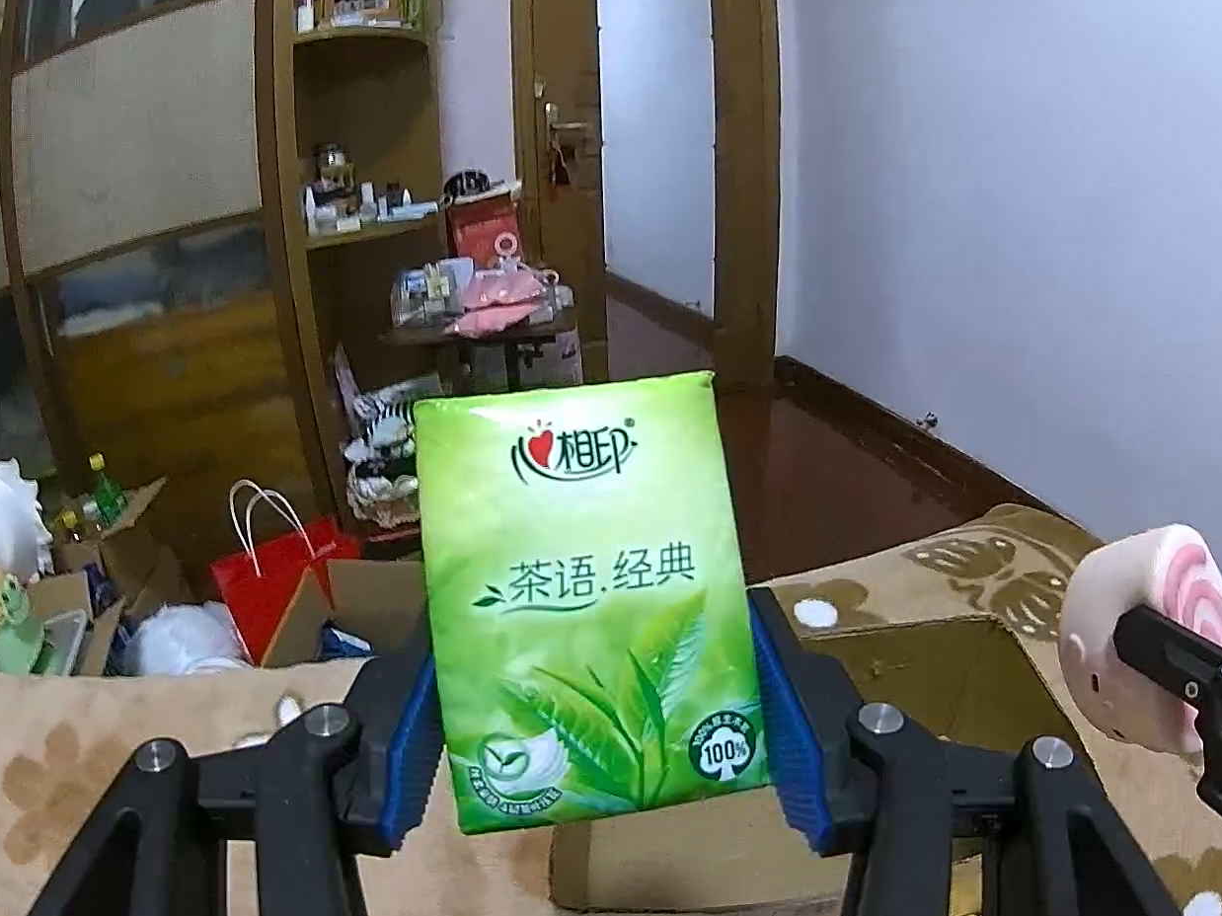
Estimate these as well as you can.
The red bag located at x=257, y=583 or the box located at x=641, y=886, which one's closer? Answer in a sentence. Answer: Of the box located at x=641, y=886 and the red bag located at x=257, y=583, the one in front from the camera's view is the box.
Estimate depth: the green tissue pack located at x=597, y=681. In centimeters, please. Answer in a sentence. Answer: The distance between the lens and the green tissue pack located at x=597, y=681 is 8.6 centimeters.
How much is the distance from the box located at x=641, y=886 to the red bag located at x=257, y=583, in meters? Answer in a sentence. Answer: Between the box located at x=641, y=886 and the red bag located at x=257, y=583, the distance is 0.712 meters.
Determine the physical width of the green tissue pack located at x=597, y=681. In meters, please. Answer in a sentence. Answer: The green tissue pack located at x=597, y=681 is approximately 0.049 meters in width.
